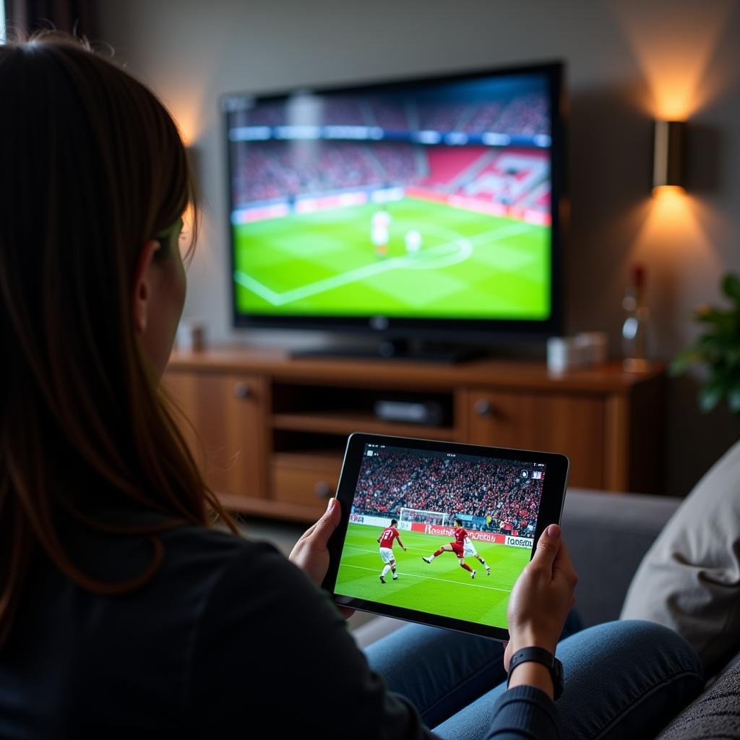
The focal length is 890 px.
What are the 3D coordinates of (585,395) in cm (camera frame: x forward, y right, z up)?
(289, 70, -8)

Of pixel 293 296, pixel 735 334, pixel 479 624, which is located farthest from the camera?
pixel 293 296

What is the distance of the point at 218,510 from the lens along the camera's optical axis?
86 cm

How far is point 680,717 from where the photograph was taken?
33.3 inches

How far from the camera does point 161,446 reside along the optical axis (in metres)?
0.71

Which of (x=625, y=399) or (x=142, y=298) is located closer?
(x=142, y=298)

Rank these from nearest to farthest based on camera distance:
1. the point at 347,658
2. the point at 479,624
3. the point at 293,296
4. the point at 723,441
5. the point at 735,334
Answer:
1. the point at 347,658
2. the point at 479,624
3. the point at 735,334
4. the point at 723,441
5. the point at 293,296

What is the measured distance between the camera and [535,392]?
2975mm

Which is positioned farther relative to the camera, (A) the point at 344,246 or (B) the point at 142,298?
(A) the point at 344,246

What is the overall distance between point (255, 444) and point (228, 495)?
28cm

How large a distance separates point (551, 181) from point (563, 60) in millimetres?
468

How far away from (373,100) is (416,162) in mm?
313

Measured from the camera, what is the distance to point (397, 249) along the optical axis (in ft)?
11.4

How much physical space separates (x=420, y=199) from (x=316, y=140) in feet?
1.74

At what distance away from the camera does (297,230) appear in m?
3.68

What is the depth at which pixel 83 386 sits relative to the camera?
25.5 inches

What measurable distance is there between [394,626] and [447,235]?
6.68ft

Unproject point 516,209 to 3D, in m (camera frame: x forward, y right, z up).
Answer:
(3.21, 0.53, 0.58)

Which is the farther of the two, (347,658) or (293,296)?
(293,296)

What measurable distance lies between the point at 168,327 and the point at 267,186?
3066mm

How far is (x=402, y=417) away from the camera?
333 cm

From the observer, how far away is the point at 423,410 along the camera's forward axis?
3.28 meters

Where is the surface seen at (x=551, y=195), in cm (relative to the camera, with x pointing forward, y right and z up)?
(312, 64, 62)
